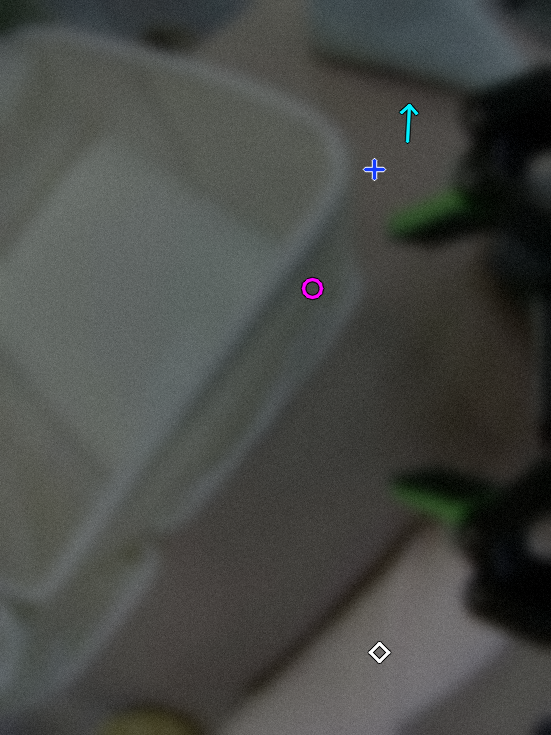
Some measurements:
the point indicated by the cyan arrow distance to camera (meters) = 0.271
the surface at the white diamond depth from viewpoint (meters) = 0.161
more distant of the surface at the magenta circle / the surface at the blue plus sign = surface at the blue plus sign
